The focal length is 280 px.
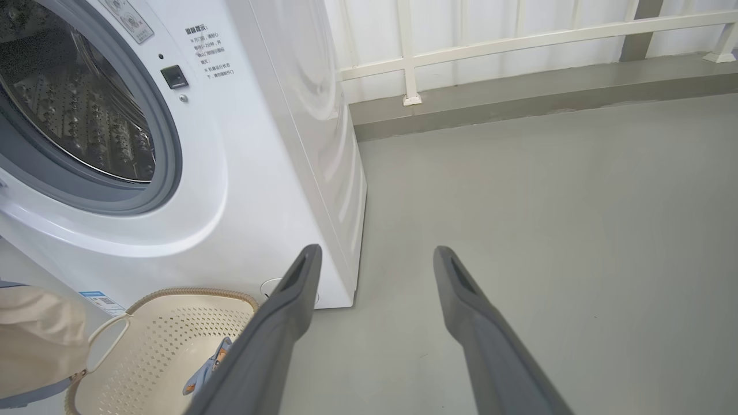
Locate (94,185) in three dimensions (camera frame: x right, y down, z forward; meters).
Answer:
(-0.427, -0.034, 0.433)

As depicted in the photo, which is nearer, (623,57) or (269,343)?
(269,343)

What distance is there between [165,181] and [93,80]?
367mm

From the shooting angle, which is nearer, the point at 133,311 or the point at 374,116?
the point at 133,311

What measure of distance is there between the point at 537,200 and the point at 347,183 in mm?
448

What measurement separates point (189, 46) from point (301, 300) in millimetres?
294

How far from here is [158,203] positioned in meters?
0.411

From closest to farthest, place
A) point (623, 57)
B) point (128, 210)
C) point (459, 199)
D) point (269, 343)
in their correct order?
point (269, 343), point (128, 210), point (459, 199), point (623, 57)

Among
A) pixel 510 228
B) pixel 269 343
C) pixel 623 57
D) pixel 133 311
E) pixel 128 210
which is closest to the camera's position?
pixel 269 343

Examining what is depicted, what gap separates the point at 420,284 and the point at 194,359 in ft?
1.482

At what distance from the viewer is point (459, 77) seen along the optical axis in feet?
3.755

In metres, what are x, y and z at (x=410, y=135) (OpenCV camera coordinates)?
(0.158, -0.267, 1.067)

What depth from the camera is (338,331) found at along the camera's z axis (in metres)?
0.518

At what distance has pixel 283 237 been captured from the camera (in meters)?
0.416

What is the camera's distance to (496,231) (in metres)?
0.624

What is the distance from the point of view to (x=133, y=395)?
45.1 centimetres

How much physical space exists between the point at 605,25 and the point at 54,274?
1572 millimetres

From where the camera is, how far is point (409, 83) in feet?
3.443

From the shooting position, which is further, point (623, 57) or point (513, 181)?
point (623, 57)

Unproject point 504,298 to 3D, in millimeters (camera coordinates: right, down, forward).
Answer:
(238, 159, 502)

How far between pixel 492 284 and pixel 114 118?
78.4cm

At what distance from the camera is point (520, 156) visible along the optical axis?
32.42 inches

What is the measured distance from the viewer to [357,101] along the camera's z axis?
3.871ft
